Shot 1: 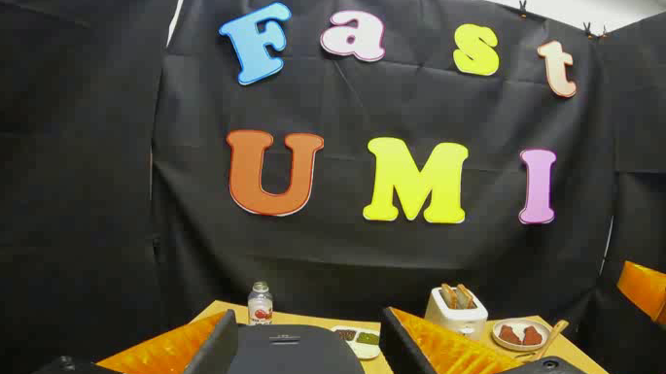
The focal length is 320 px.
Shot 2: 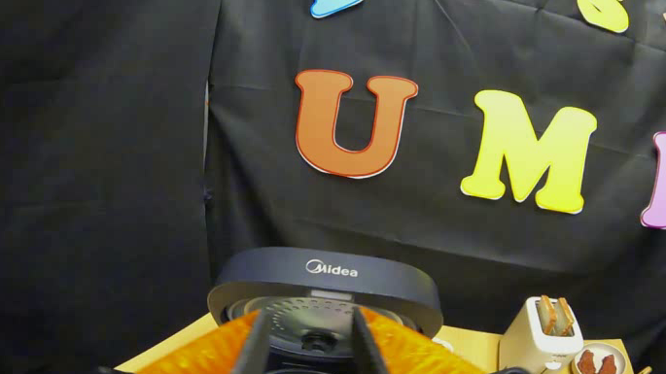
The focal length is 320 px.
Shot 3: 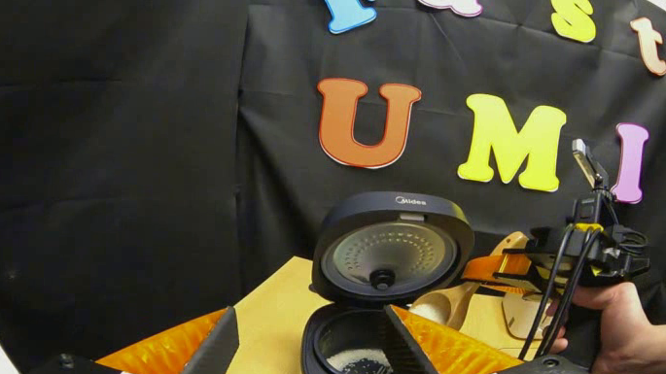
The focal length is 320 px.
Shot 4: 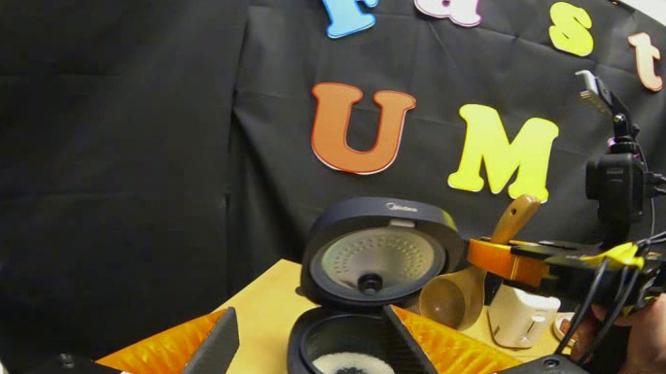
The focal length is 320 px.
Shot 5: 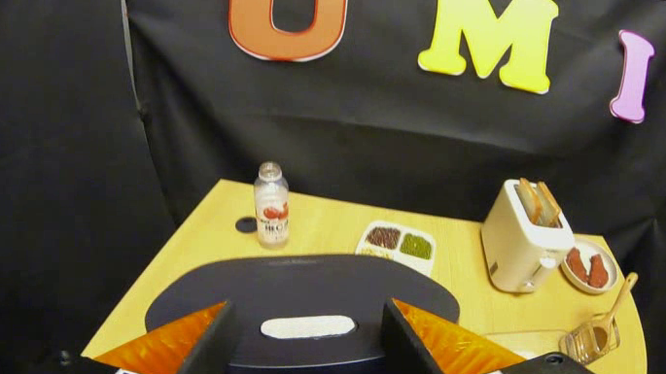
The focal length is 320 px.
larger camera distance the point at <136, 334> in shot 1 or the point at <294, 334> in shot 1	point at <136, 334> in shot 1
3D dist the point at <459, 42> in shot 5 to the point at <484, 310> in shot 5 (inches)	24
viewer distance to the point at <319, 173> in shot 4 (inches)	37
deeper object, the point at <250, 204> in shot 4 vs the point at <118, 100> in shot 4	point at <250, 204> in shot 4
